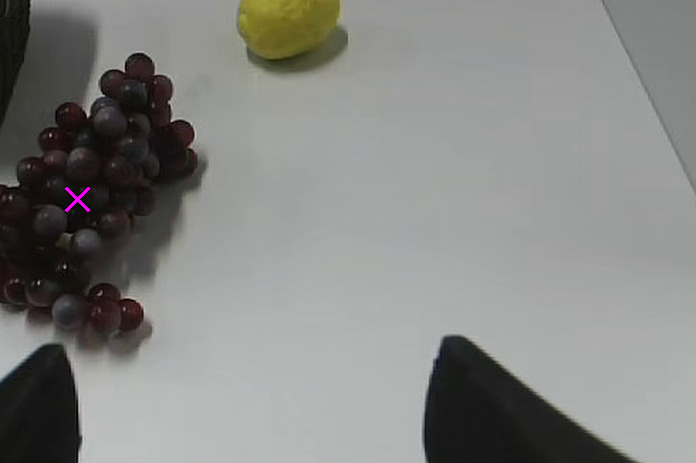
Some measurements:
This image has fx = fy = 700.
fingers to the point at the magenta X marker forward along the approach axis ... 26.9 cm
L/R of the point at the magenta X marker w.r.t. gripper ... Left
